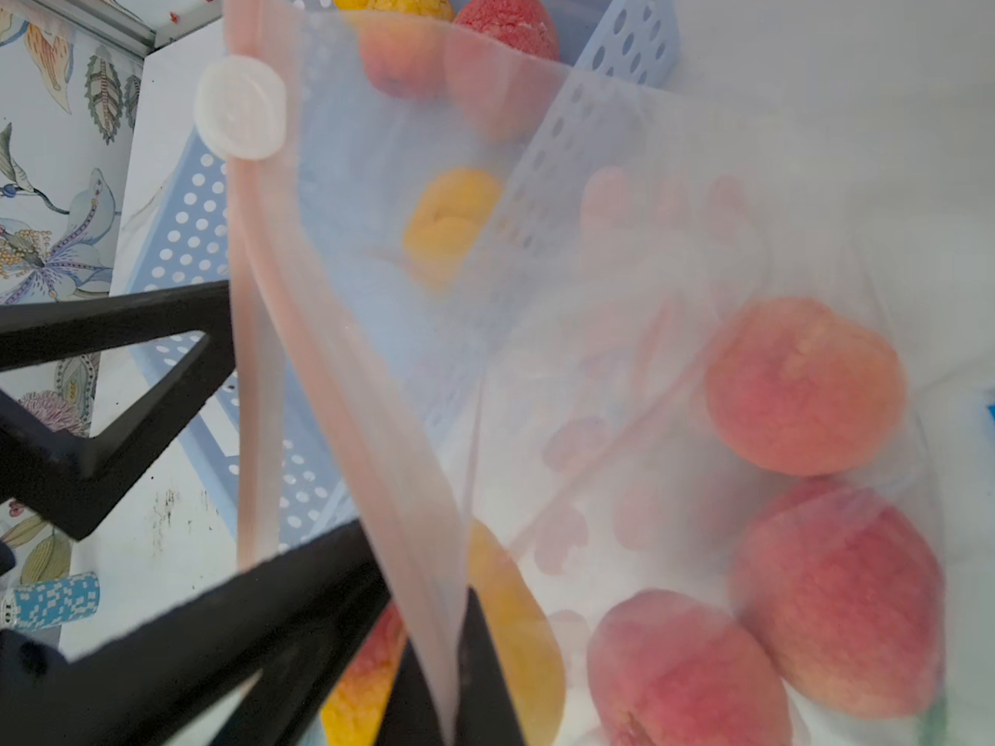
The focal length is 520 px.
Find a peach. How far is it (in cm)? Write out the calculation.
Location: (838, 572)
Opposite edges: (775, 662), (929, 545)
Apparent size = sqrt((929 - 775)^2 + (662 - 545)^2) = 193 px
Real size: about 6.3 cm
Depth = focal length * real size / apparent size = 520 * 6.3 / 193 = 17.0 cm
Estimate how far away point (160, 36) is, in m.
0.630
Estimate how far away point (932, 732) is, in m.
0.182
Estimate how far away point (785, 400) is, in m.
0.193
